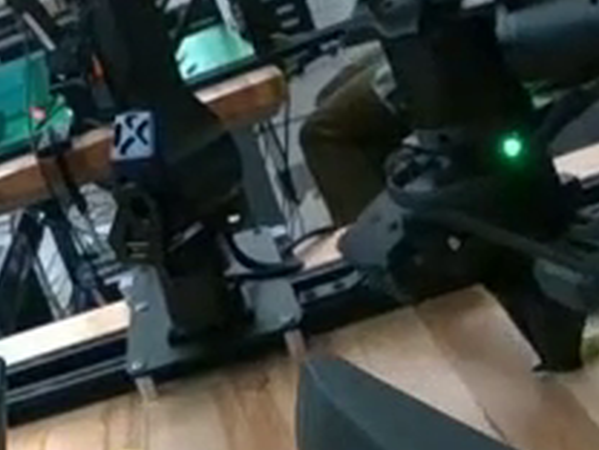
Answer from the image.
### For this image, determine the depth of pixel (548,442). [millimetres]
493 millimetres

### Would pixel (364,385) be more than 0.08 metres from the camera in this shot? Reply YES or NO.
YES

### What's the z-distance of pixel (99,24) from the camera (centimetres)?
59.2 centimetres

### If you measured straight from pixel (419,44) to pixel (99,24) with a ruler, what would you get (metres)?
0.227 metres

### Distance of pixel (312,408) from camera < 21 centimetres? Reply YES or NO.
YES

